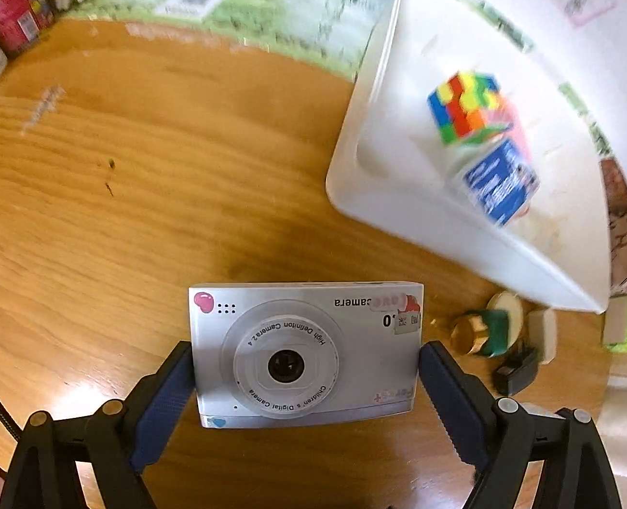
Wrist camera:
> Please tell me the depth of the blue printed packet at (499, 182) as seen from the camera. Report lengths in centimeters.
20.6 cm
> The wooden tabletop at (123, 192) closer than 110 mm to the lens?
no
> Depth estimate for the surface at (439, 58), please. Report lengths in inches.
10.3 in
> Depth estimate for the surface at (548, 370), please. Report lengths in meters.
0.261 m
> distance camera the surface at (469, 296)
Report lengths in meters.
0.231 m
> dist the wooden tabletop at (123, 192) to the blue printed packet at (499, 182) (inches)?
11.2 in
